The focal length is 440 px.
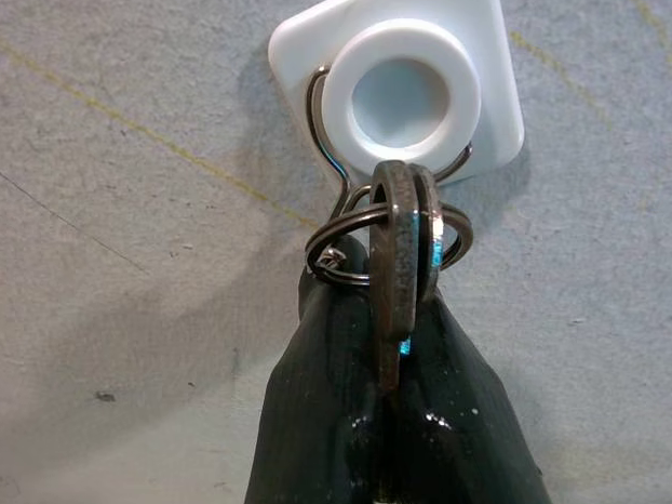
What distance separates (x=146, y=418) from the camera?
0.658ft

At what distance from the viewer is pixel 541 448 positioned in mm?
174

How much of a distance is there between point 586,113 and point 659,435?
0.132m

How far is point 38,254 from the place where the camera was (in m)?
0.142

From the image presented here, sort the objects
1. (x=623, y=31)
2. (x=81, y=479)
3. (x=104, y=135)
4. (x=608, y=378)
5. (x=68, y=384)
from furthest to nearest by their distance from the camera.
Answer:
(x=81, y=479)
(x=68, y=384)
(x=608, y=378)
(x=104, y=135)
(x=623, y=31)

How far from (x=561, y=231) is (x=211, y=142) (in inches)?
3.73

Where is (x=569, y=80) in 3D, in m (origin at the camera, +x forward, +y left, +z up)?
(0.093, -0.050, 0.037)

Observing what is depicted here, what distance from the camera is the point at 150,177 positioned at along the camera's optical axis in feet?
0.390

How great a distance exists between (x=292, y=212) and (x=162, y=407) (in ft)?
0.412

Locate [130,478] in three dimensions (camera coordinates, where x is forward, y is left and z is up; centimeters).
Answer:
(24.5, 11.6, -12.8)

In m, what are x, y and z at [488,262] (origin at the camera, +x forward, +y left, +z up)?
(0.126, -0.044, -0.003)

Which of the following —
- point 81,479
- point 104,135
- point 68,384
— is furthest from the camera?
point 81,479

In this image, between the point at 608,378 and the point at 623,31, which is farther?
the point at 608,378

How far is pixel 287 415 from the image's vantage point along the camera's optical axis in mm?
60

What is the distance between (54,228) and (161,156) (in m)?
0.049

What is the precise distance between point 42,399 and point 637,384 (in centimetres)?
24.6

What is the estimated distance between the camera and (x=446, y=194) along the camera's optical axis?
0.111m

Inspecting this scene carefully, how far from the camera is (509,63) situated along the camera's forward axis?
87mm

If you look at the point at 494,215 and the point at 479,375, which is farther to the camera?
the point at 494,215

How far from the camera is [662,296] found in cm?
12.6

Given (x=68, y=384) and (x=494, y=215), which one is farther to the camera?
(x=68, y=384)

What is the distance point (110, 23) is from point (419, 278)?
87 mm

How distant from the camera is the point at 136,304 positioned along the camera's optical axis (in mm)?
152
